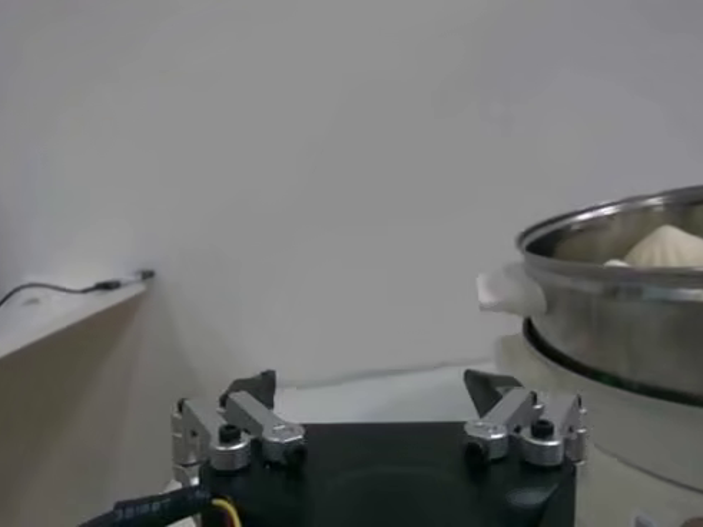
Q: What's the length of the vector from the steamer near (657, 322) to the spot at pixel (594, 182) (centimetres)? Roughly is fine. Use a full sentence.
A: The direct distance between the steamer near (657, 322) and the spot at pixel (594, 182) works out to 43 centimetres.
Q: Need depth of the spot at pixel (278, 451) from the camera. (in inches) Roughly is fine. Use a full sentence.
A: Relative to the camera, the spot at pixel (278, 451) sits at a depth of 6 inches.
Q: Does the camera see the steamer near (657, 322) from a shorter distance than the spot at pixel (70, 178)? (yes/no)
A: Yes
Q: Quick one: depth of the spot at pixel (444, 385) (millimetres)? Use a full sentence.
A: The spot at pixel (444, 385) is at a depth of 630 millimetres.
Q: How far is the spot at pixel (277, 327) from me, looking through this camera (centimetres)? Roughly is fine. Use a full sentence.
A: The camera is separated from the spot at pixel (277, 327) by 71 centimetres.
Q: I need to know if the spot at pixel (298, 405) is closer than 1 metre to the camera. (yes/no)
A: Yes
